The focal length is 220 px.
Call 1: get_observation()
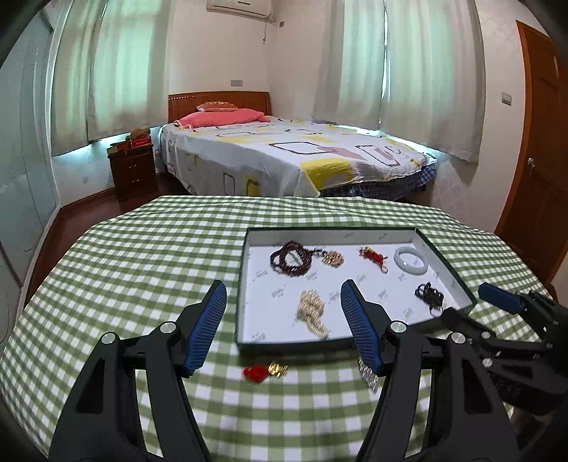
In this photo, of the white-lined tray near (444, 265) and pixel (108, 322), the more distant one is the white-lined tray near (444, 265).
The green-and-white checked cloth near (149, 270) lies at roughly 299mm from the camera.
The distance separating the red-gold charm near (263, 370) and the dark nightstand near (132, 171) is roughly 2090mm.
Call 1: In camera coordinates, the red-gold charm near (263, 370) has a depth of 183mm.
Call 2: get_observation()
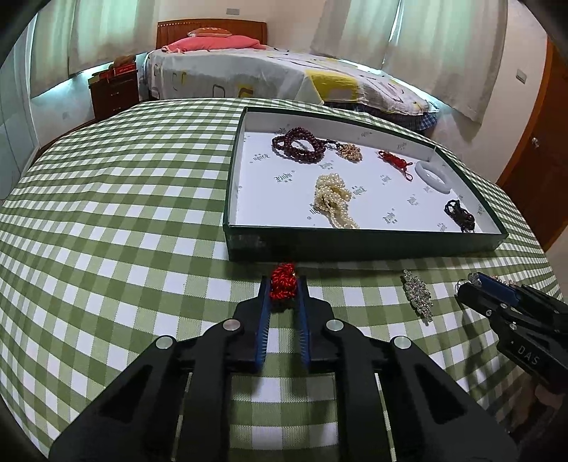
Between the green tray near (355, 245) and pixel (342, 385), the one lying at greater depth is the green tray near (355, 245).
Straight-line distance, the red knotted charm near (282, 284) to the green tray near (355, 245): 54mm.
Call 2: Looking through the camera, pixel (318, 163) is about 235mm away.
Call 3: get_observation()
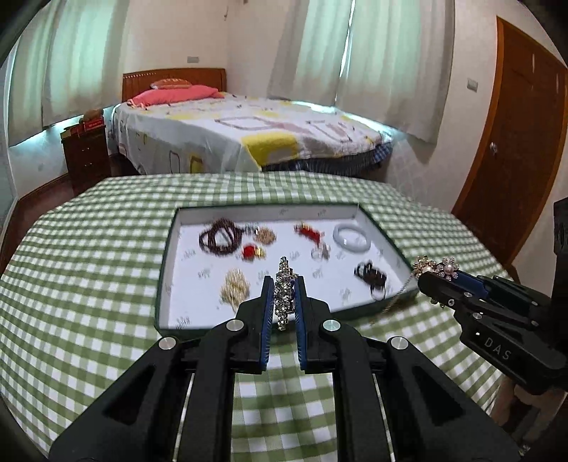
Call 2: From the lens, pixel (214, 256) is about 139mm away.
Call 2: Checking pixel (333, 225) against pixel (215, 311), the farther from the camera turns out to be pixel (333, 225).
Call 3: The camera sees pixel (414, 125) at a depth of 1283mm.
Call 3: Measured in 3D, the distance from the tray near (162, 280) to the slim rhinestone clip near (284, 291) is 163mm.
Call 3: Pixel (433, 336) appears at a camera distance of 219mm.
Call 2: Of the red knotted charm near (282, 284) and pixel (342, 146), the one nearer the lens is the red knotted charm near (282, 284).
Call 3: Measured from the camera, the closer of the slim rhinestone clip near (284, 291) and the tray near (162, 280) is the slim rhinestone clip.
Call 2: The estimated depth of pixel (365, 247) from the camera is 138mm.
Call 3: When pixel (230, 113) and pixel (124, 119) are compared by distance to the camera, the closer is pixel (230, 113).
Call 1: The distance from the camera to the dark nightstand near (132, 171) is 1609mm.
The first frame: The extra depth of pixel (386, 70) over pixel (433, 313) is 1108mm.
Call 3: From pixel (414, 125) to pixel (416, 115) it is 84mm.
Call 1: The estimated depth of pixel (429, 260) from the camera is 335mm.
